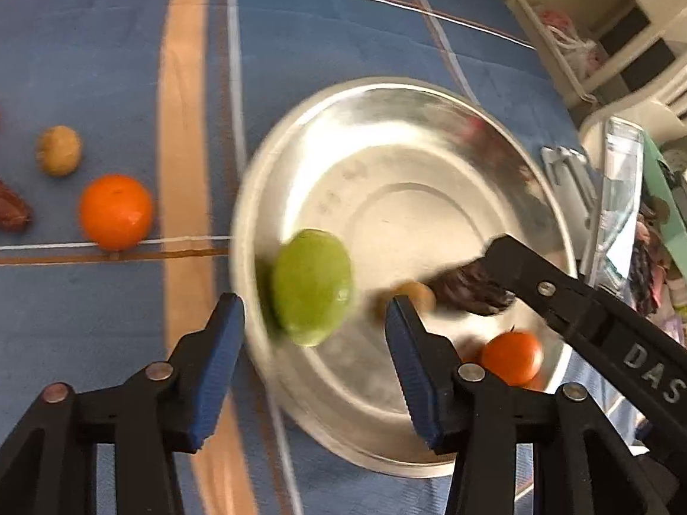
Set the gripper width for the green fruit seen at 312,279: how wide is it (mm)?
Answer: ~37 mm
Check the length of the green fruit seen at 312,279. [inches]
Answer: ~2.1 in
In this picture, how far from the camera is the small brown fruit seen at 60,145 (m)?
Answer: ~0.151 m
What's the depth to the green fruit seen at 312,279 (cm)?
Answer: ~15.7 cm
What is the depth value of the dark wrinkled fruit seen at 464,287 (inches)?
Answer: ~7.6 in
